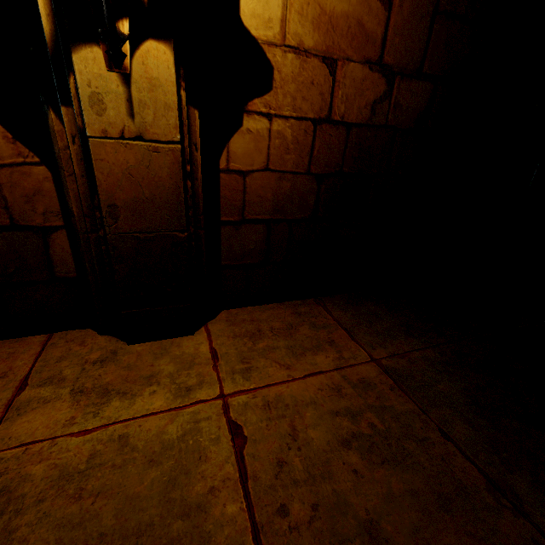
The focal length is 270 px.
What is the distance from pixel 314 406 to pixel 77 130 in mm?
2025

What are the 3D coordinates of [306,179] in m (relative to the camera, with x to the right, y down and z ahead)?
(0.28, -0.75, 2.20)

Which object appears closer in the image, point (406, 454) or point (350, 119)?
point (406, 454)

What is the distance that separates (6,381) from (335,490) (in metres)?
1.91

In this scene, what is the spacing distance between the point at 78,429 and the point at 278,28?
2.56 metres

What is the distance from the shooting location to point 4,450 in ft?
4.12

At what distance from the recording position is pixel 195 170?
1.76m

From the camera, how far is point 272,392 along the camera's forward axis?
1648mm

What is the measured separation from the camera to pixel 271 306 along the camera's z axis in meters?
2.54

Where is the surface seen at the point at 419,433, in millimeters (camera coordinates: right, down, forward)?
(789, 867, 1464)

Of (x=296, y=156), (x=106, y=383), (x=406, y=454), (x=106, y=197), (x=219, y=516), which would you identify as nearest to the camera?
(x=219, y=516)

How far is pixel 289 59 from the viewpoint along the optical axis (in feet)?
5.94

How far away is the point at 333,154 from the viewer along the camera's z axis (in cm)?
219

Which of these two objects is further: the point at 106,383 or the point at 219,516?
the point at 106,383

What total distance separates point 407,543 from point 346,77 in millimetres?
2629

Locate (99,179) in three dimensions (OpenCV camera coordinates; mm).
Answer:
(-942, -507, 1481)

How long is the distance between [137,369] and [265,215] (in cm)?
143

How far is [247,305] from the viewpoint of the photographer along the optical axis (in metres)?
2.51

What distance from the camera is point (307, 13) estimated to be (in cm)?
174

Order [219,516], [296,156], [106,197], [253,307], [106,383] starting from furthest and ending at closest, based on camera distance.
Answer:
[253,307]
[296,156]
[106,383]
[106,197]
[219,516]

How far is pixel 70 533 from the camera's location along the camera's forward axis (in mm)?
1011

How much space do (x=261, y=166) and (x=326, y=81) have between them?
75 centimetres
